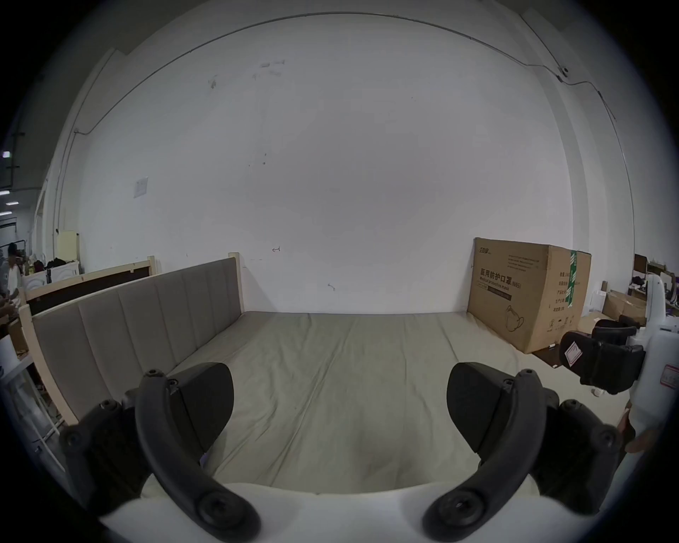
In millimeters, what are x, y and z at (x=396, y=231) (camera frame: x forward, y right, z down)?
(1123, 329, -241)

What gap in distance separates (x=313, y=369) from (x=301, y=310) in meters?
0.586

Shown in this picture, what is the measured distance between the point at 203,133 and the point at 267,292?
1285 millimetres

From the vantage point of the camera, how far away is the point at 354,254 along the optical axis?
1153 mm

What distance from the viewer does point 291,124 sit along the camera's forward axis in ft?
3.342

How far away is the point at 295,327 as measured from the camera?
3.291ft

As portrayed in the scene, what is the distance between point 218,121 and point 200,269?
1.126 m

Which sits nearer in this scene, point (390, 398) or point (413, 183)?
point (390, 398)

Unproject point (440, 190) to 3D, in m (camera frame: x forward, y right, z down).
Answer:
(1.068, 0.612, -0.500)

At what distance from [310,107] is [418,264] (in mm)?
1216

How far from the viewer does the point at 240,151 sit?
1.052 meters

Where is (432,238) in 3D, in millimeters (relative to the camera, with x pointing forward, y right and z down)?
(1123, 558, -206)

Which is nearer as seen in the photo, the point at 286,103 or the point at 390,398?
the point at 390,398

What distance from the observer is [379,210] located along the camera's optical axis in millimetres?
1105

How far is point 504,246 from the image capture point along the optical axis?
0.829 m

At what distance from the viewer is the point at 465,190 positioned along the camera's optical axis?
105.5cm

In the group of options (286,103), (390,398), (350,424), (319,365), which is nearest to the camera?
(350,424)

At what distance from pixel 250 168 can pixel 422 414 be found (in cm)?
145.4

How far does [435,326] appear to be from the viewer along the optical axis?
0.979 meters

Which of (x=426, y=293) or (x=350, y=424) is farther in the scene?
(x=426, y=293)

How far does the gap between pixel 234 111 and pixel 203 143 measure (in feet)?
1.038

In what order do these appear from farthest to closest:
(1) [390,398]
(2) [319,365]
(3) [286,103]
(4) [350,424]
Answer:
(3) [286,103], (2) [319,365], (1) [390,398], (4) [350,424]

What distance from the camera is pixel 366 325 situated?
1.035 m
